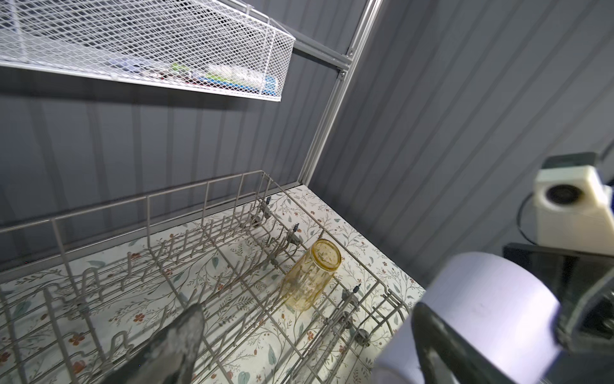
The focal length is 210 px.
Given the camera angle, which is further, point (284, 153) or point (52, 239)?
point (284, 153)

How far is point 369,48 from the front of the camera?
68.2 centimetres

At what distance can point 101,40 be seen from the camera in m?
0.218

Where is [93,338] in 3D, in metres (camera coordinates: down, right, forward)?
(0.209, -0.325, 0.326)

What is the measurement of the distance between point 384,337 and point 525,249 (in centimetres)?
40.6

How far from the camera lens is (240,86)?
1.165 feet

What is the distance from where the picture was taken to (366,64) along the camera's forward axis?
2.297 ft

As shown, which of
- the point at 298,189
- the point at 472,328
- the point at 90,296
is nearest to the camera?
the point at 472,328

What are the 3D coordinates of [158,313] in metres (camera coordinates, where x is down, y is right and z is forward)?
(0.202, -0.264, 0.382)

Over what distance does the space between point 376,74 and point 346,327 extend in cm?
67.9

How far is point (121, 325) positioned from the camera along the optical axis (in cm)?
35.0

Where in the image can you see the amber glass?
(310, 276)

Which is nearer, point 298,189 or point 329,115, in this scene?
point 329,115

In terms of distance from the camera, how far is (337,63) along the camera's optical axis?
0.672 metres

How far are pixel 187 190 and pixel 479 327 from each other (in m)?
0.593

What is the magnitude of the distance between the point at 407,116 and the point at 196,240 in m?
0.676

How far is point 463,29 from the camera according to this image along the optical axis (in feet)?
1.764

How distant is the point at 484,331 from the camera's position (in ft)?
0.442
